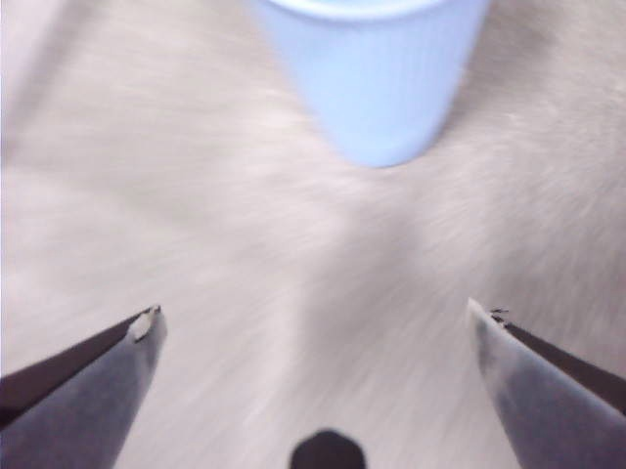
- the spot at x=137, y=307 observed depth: 8.4 in.
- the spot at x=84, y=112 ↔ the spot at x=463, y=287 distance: 8.8 in.
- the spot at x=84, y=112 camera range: 9.9 in.
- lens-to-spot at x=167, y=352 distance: 3.9 in.
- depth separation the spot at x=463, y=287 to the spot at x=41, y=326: 1.1 in.
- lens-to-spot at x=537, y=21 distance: 8.8 in.
